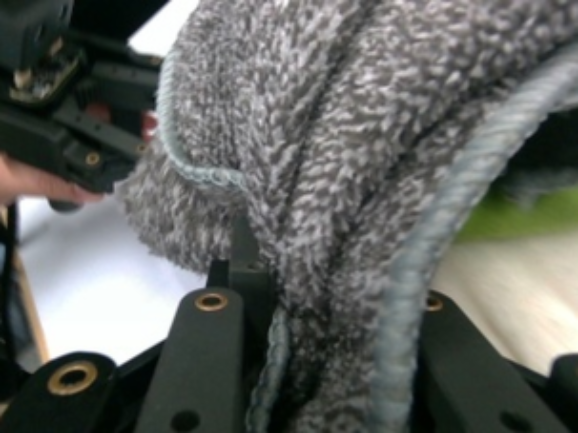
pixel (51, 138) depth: 6 inches.
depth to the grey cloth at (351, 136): 3 inches.
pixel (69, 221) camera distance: 13 inches.
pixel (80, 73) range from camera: 8 inches.
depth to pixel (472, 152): 3 inches.
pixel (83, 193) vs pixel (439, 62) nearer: Pixel (439, 62).
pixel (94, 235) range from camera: 12 inches.
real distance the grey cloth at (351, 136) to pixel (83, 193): 8 inches.
